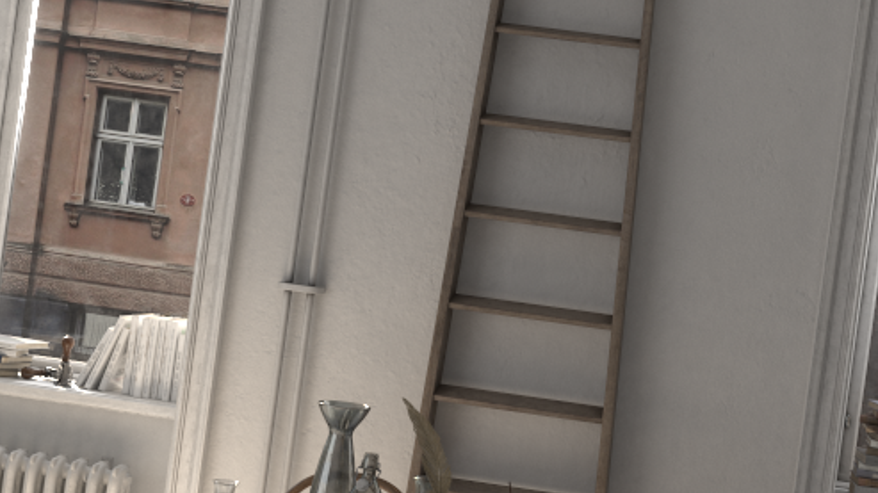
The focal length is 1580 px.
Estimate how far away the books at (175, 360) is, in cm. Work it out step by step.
Edge pixels: (178, 317), (173, 403)
Physical size ≈ 26.6 cm
Size in the image = √((178 − 173)² + (403 − 317)²) = 86 px
Distance = focal length × physical size ÷ size in the image = 1580 × 26.6 ÷ 86 = 488.7 cm
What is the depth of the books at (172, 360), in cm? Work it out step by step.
Edge pixels: (173, 317), (169, 402)
Physical size ≈ 26.5 cm
Size in the image = √((173 − 169)² + (402 − 317)²) = 85 px
Distance = focal length × physical size ÷ size in the image = 1580 × 26.5 ÷ 85 = 492.6 cm
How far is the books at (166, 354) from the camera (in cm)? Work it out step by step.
Edge pixels: (170, 317), (167, 402)
Physical size ≈ 26.5 cm
Size in the image = √((170 − 167)² + (402 − 317)²) = 85 px
Distance = focal length × physical size ÷ size in the image = 1580 × 26.5 ÷ 85 = 492.6 cm
